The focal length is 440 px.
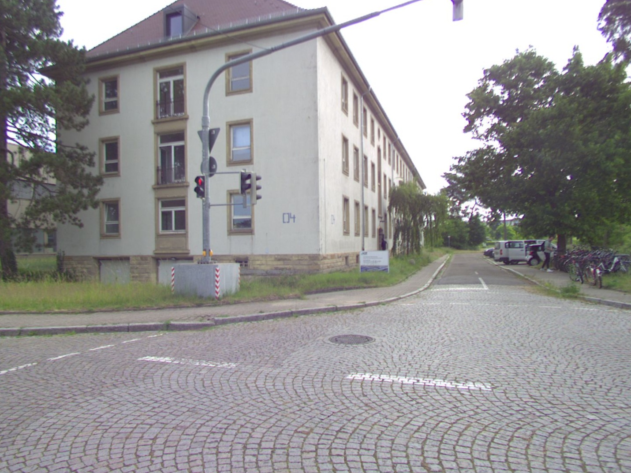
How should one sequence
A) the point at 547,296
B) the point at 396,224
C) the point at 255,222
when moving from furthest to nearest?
the point at 396,224, the point at 255,222, the point at 547,296

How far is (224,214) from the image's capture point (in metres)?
22.3

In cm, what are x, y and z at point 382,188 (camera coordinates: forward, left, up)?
(3898, -579, 403)

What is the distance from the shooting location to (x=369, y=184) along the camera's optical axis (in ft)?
109

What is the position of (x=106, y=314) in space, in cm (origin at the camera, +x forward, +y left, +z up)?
(998, 487, -178)

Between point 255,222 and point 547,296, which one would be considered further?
point 255,222

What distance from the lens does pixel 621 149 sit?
2266cm

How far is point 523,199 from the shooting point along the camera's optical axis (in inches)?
1070

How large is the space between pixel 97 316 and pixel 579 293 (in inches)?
511

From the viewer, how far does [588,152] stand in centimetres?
2254

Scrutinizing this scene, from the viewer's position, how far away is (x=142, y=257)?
78.2 ft

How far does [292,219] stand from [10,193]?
1230 cm

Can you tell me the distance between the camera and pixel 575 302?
11957 millimetres

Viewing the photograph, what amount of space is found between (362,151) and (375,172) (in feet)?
16.5

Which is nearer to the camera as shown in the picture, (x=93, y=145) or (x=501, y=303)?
(x=501, y=303)

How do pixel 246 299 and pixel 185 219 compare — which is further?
pixel 185 219

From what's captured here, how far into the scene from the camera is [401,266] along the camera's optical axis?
24.7 metres

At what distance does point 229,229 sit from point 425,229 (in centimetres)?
2078

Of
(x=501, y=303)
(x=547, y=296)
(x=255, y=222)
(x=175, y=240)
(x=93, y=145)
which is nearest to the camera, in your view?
(x=501, y=303)

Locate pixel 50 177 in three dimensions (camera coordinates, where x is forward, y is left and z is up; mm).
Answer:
(21350, 13322, 2883)

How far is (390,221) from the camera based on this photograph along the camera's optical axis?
4329cm

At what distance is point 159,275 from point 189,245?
278 cm

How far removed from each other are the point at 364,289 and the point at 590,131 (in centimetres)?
1758
